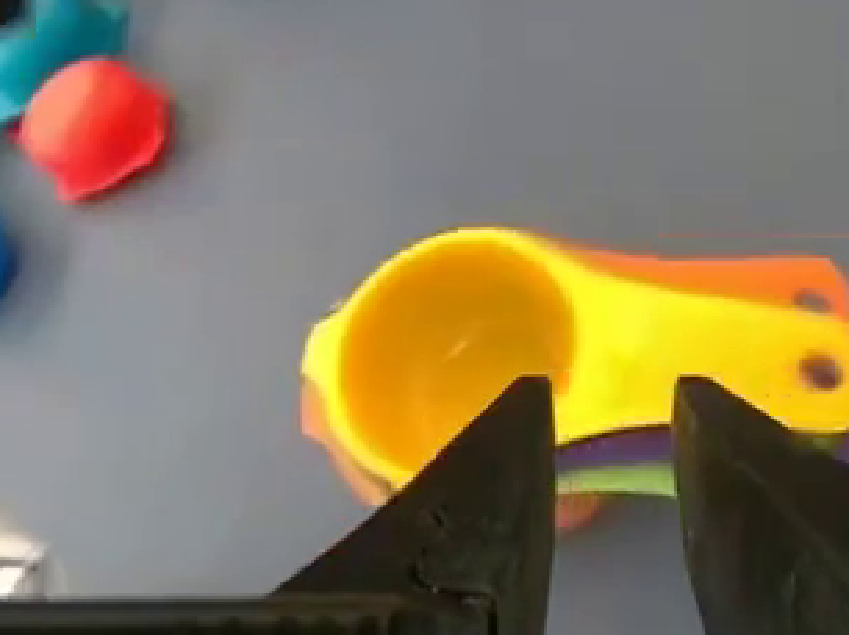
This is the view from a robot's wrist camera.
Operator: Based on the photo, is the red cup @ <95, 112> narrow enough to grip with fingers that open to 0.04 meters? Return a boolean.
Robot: False
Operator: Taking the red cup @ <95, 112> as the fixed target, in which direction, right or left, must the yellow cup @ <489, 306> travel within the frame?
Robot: Left
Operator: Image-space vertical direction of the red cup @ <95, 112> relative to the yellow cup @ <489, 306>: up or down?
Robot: Up
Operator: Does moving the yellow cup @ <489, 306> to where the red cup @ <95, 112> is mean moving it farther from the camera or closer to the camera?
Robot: Farther
